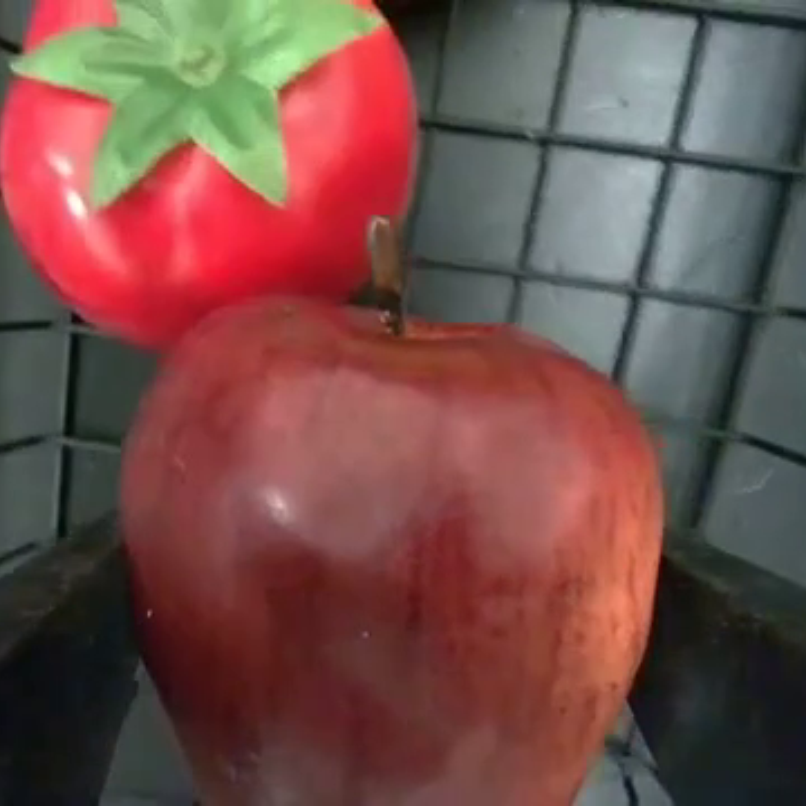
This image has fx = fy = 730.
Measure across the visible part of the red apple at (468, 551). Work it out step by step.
Real size ≈ 5.8 cm
Edge pixels: (128, 551), (661, 551)
Apparent size = 661 - 128 = 533 px
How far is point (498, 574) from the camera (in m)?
0.066
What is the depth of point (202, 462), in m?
0.073
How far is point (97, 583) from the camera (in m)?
0.082
